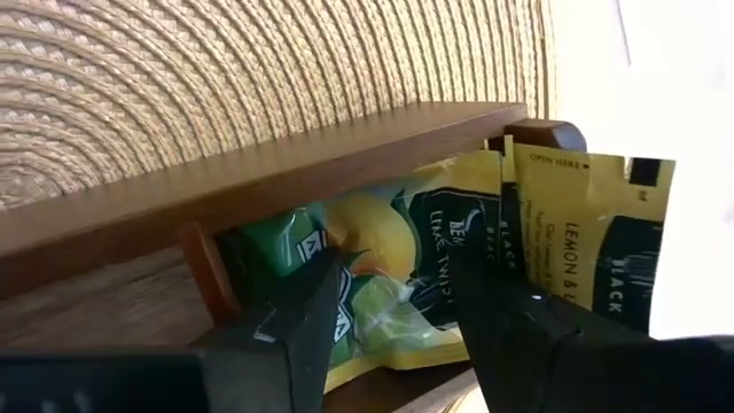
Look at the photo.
Query: tool tip to the brown wooden box at (287, 172), distance please
Result: Around 4.7 cm
